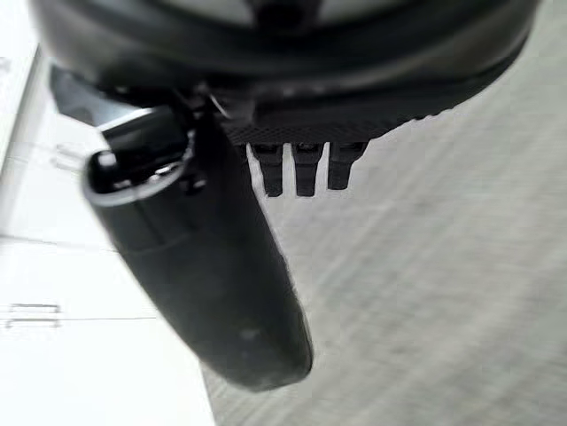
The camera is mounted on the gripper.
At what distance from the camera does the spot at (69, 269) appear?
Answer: Maybe 42.8 inches.
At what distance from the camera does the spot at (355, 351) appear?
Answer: Maybe 27.5 inches.
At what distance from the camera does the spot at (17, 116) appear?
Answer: Maybe 32.6 inches.
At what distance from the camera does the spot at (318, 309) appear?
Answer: Maybe 31.8 inches.
